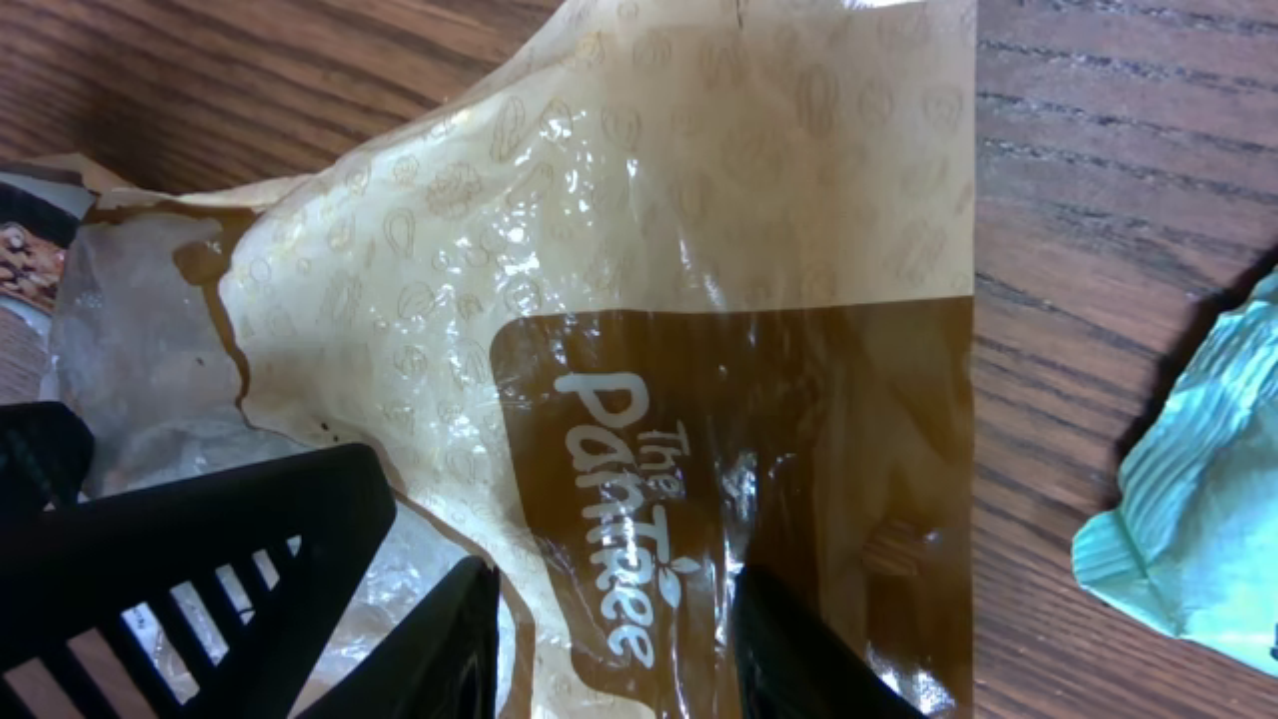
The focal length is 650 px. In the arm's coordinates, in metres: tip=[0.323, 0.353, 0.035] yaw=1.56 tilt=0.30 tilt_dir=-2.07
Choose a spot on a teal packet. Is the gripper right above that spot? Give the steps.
Teal packet: at (1199, 500)
Going straight down, the gripper lands at: (663, 522)
Gap right in the image ≈ 0.079 m
Gap up in the image ≈ 0.014 m
Image right, in the arm's axes = (cos(yaw), sin(yaw)) = (cos(1.56), sin(1.56)) = (0.011, 1.000)
Image up, in the arm's axes = (-sin(yaw), cos(yaw)) = (-1.000, 0.011)
Move = gap right · image right + gap up · image up = 0.079 · (0.011, 1.000) + 0.014 · (-1.000, 0.011) = (-0.013, 0.079) m
New position = tip + move = (0.323, 0.353) + (-0.013, 0.079) = (0.310, 0.432) m
Length of the move = √((-0.013)² + 0.079²) = 0.080 m
Lined up (within 0.02 m)? 0.080 ≥ 0.02, so no
